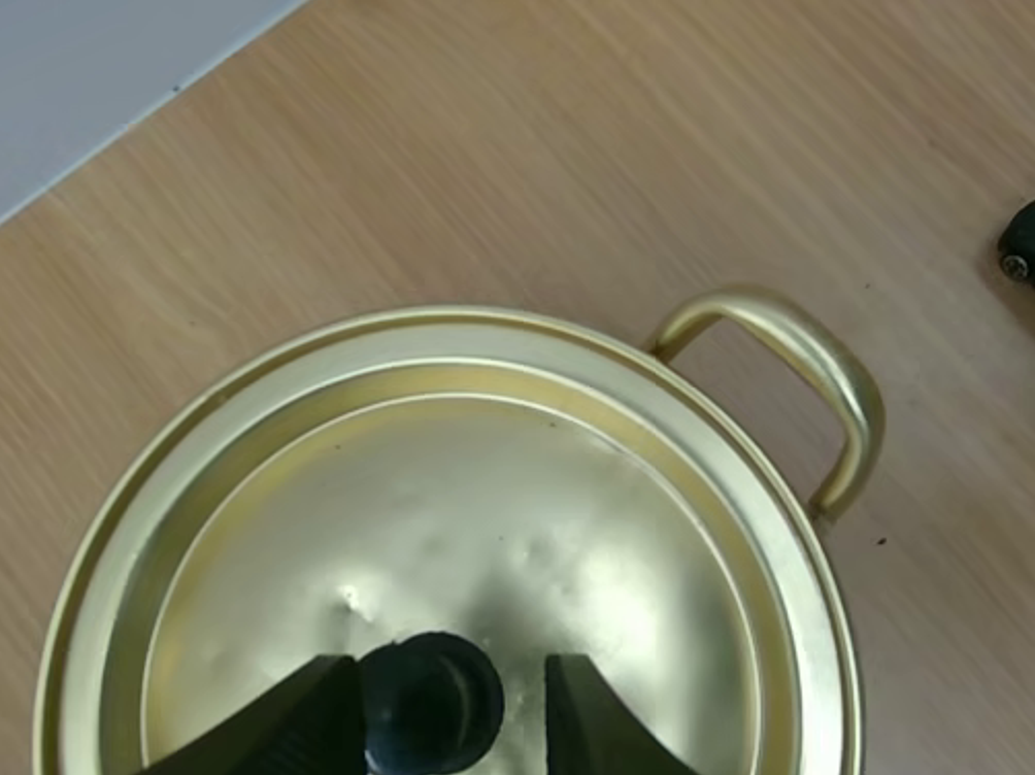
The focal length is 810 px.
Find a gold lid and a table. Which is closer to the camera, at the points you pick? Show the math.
Gold lid: pixel (485, 508), depth ~ 17.7 cm
Table: pixel (586, 159), depth ~ 26.6 cm
Compare the depths: 17.7 < 26.6
Answer: gold lid
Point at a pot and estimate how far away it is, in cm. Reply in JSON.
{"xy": [803, 609], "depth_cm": 16.4}
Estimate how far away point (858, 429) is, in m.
0.152
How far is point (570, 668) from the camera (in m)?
0.113
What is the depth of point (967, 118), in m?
0.258
